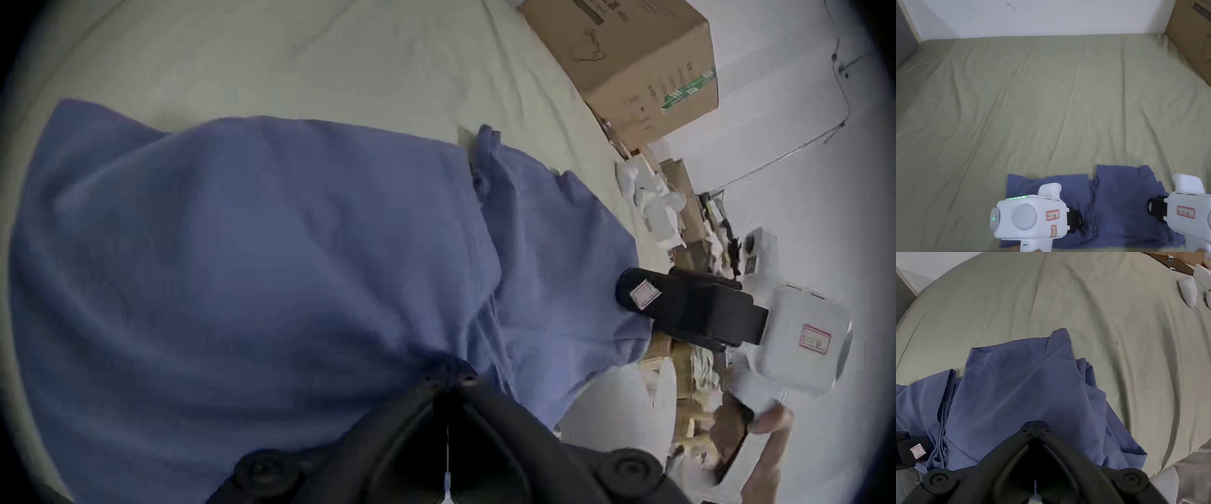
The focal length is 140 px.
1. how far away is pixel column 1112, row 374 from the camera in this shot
171 mm
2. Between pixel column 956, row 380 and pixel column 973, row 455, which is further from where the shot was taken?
pixel column 956, row 380
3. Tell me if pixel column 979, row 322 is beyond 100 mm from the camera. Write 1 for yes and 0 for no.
1
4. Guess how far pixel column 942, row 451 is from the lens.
157 mm
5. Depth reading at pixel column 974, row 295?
307 mm
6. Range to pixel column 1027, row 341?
204 mm
